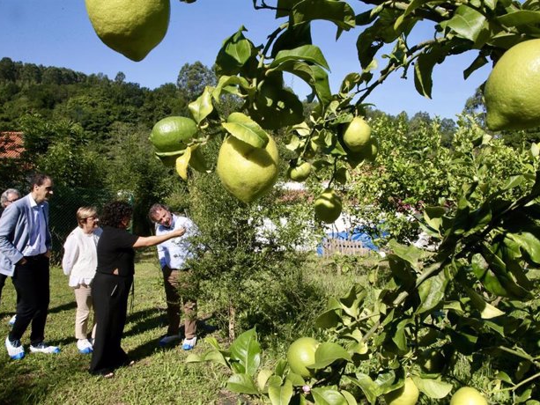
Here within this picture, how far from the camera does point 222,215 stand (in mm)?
4961

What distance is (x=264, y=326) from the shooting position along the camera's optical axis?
5148 millimetres

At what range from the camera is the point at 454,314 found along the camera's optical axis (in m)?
1.12

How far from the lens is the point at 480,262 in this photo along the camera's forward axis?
0.90m

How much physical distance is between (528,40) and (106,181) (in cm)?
1460

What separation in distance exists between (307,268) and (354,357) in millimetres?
4923

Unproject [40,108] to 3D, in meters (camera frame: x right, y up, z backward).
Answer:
(-18.39, 7.54, -33.99)

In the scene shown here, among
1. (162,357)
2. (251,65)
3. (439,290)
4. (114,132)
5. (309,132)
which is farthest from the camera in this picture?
(114,132)

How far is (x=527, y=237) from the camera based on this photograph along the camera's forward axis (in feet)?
2.82

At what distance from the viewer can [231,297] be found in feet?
15.9

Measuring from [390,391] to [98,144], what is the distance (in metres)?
25.9

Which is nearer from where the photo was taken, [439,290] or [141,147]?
[439,290]

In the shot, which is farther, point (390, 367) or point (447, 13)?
point (390, 367)

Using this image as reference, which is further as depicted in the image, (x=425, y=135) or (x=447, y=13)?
(x=425, y=135)

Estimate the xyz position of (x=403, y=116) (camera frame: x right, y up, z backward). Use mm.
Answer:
(1825, 1170, -5641)

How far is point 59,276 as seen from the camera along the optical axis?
9296mm

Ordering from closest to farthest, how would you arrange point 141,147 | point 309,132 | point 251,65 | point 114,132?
point 251,65 → point 309,132 → point 141,147 → point 114,132

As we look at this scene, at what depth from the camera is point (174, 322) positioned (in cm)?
528

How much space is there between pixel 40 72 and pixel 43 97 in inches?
1604

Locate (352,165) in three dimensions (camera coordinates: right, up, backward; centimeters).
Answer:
(23, 10, -115)

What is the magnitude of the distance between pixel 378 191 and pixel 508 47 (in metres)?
5.09

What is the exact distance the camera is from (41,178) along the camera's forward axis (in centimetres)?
457

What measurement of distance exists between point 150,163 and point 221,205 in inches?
404
